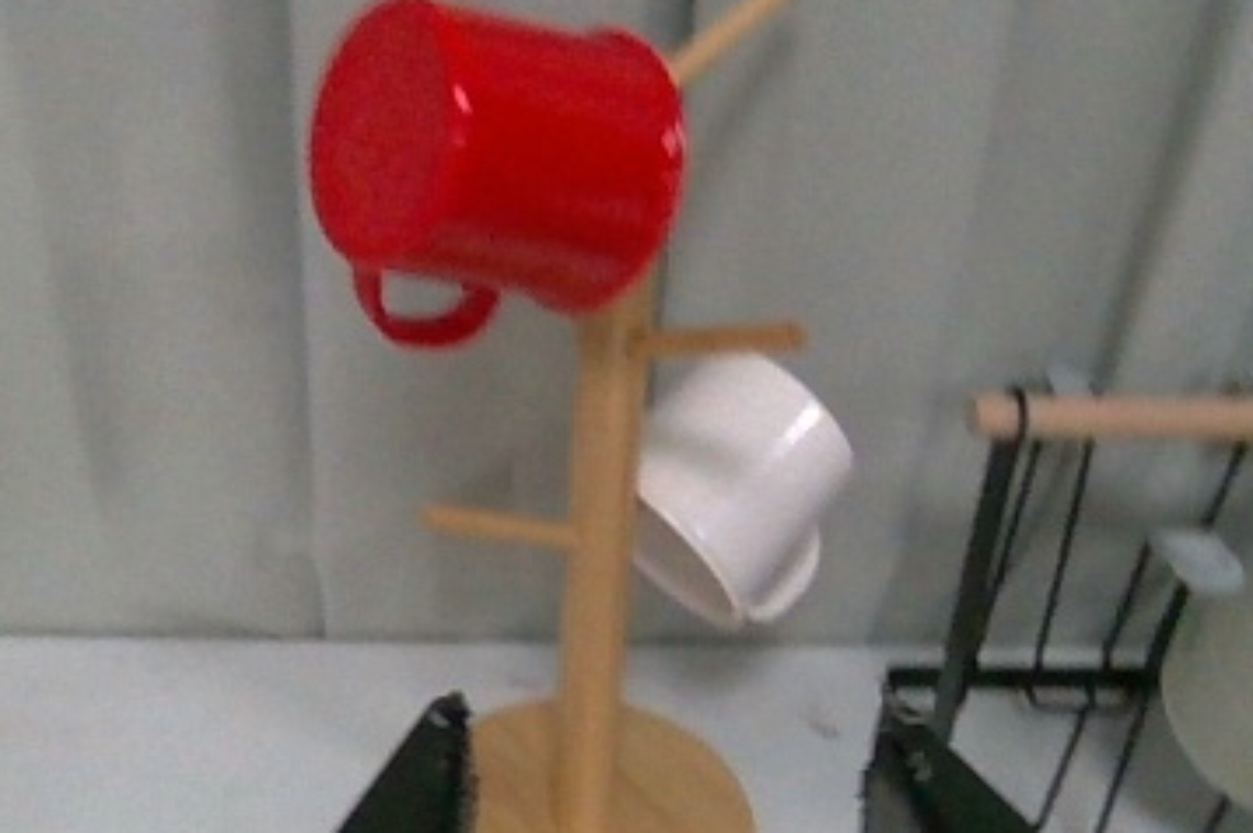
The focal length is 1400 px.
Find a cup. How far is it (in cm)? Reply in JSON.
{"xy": [495, 152], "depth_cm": 30.6}
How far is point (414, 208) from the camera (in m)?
0.311
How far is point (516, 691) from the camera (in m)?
0.571
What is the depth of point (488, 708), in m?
0.563
